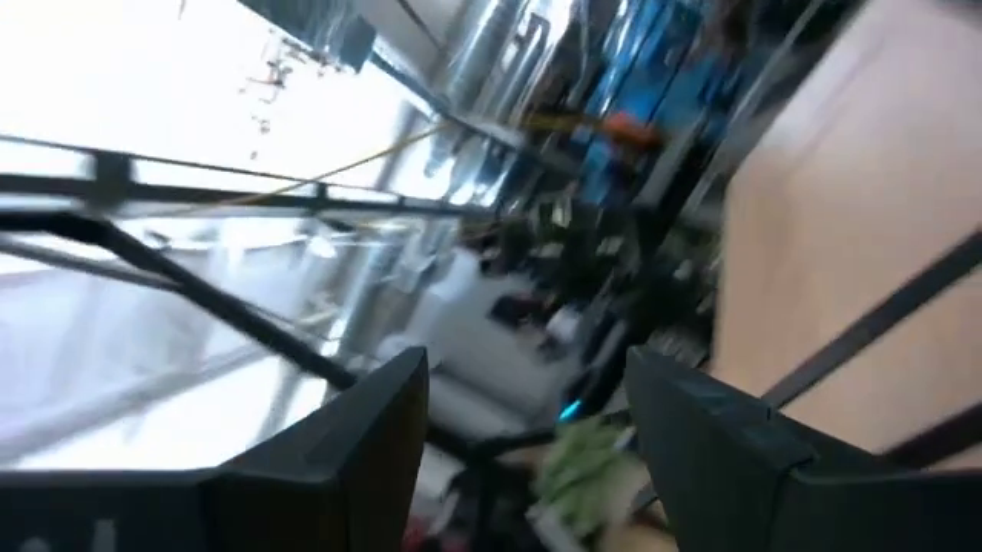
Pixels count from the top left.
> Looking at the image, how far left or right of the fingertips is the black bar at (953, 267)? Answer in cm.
14.6 cm to the right
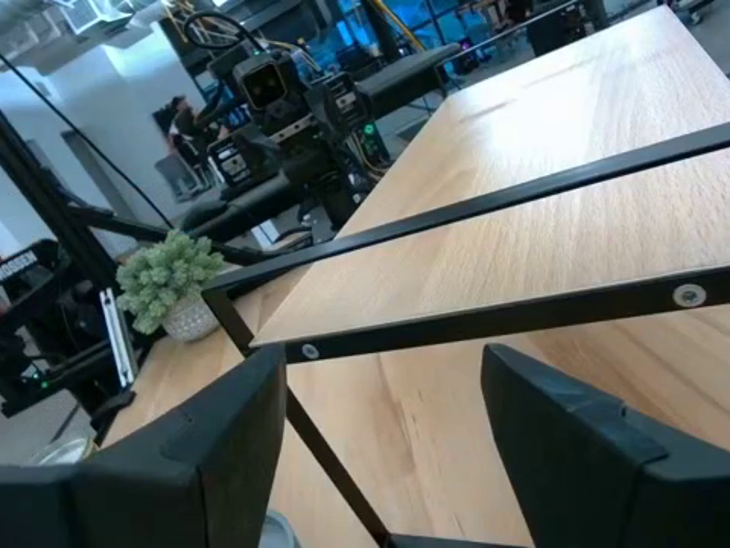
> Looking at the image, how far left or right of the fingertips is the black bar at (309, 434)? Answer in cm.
2.8 cm to the left
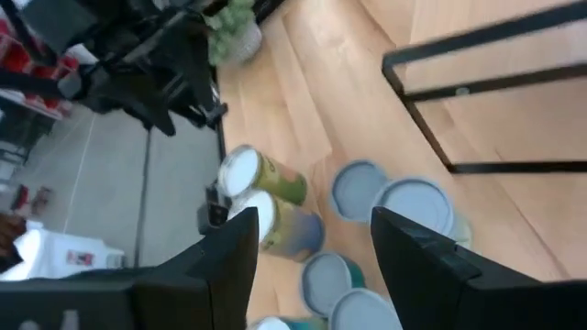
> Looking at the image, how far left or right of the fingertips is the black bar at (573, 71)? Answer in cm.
13.1 cm to the right
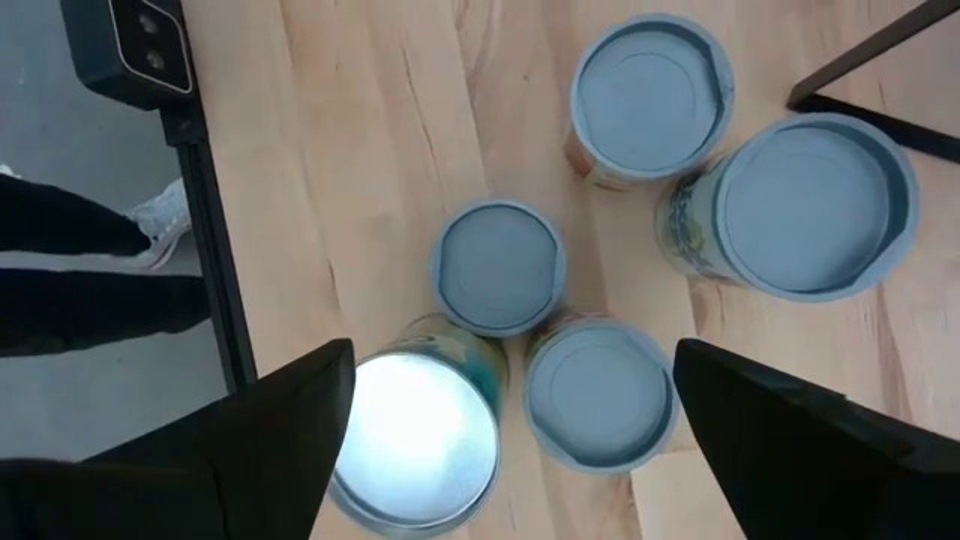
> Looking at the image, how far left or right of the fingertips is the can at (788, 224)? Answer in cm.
10.1 cm to the right
